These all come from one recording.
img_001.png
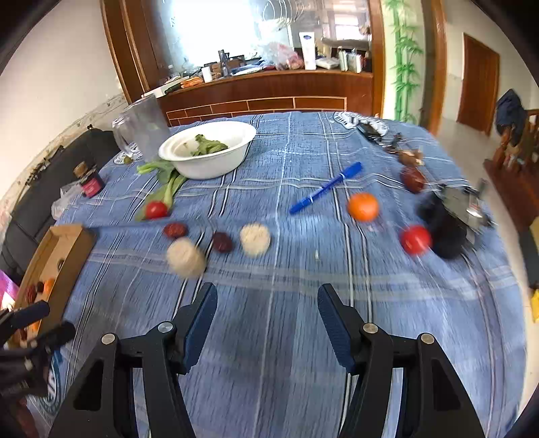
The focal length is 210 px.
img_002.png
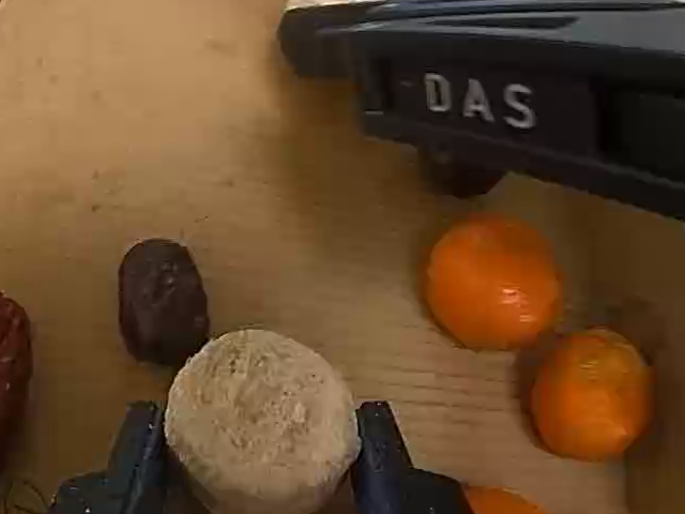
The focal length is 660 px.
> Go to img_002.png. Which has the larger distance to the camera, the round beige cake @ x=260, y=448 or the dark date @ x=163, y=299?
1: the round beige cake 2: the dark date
2
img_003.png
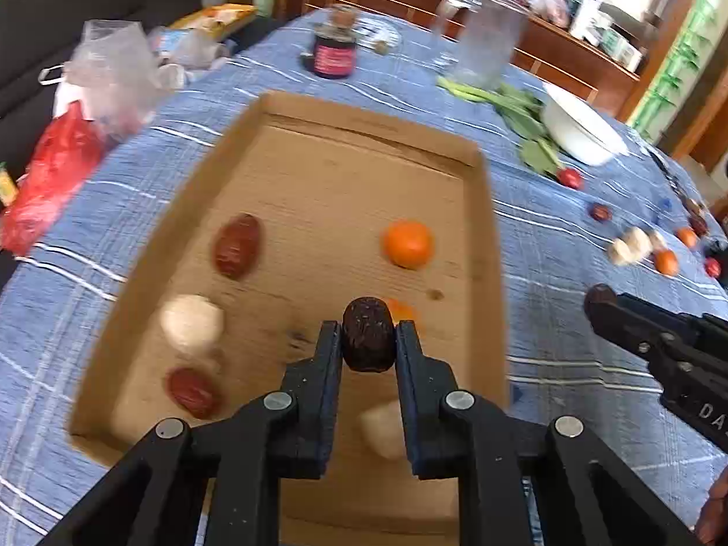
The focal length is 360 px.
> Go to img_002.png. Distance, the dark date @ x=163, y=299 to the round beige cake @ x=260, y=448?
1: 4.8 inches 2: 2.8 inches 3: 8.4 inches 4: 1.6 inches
4
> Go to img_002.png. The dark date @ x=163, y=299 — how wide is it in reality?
0.7 inches
